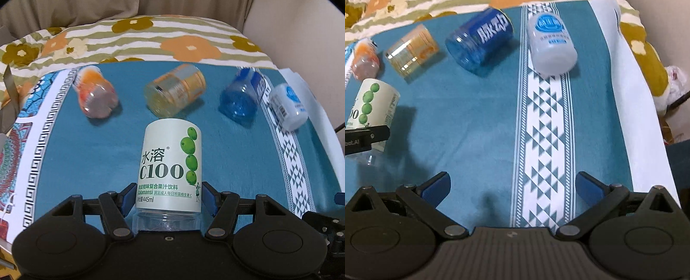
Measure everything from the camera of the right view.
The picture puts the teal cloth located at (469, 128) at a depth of two hundred forty-five millimetres.
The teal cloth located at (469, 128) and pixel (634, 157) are one hundred ninety-six millimetres apart.
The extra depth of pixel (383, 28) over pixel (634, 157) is four hundred eighty-one millimetres.
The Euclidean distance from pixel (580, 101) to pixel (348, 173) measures three hundred eighty-nine millimetres.
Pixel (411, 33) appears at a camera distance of two hundred thirty-nine millimetres.
